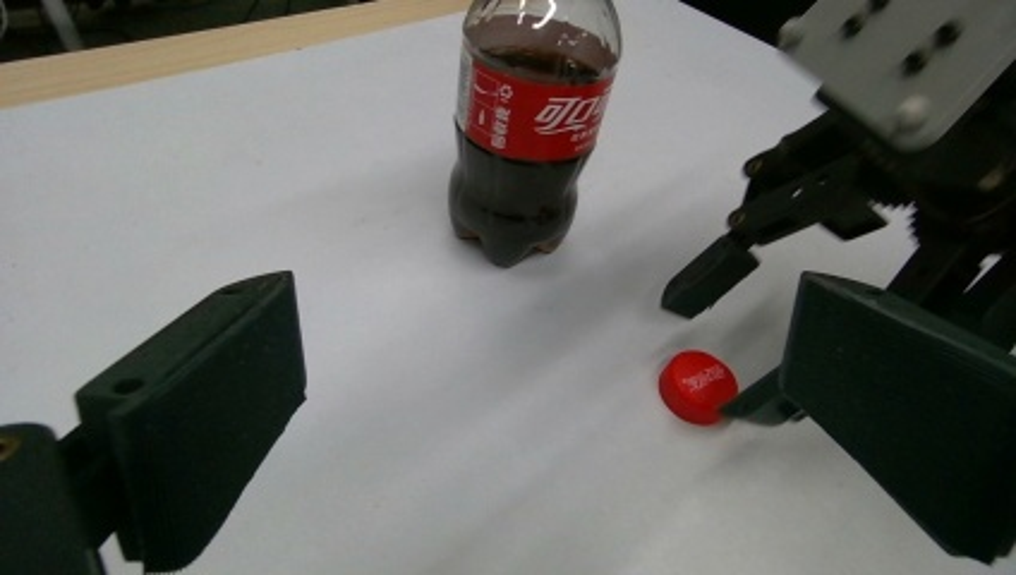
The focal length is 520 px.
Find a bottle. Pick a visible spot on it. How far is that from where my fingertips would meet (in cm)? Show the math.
Where the fingertips would meet: pixel (555, 317), depth ≈ 11.2 cm
Bottle: pixel (540, 44), depth ≈ 18.2 cm
Ahead = object depth - fingertip depth = 18.2 - 11.2 = 7.0 cm
Right of the fingertips ≈ 0.2 cm
Down from the fingertips ≈ -9.2 cm
Total distance = √(ahead² + right² + down²) = √(7.0² + 0.2² + (-9.2)²) = 11.6 cm
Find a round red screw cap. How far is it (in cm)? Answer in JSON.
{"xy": [696, 377], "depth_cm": 21.6}
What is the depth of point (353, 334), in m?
0.217
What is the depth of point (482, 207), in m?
0.232
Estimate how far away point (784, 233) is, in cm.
20.5
